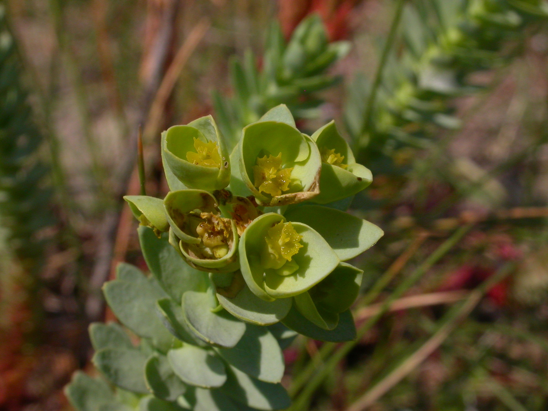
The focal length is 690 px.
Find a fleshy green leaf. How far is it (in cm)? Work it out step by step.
Position in the image: (338, 228)
Edges: (287, 210), (373, 244)
Size in the image = sqrt((373 - 287)^2 + (244 - 210)^2) = 92 px
Physical size: about 1.2 cm
Depth = focal length * physical size / size in the image = 690 * 1.2 / 92 = 9.0 cm
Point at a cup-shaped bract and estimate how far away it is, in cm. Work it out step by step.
Position in the image: (283, 257)
Edges: (239, 251), (336, 265)
Size in the image = sqrt((336 - 239)^2 + (265 - 251)^2) = 98 px
Physical size: about 1.2 cm
Depth = focal length * physical size / size in the image = 690 * 1.2 / 98 = 8.4 cm
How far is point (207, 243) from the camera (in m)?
0.083
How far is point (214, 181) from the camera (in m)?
0.083
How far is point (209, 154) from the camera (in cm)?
8.5
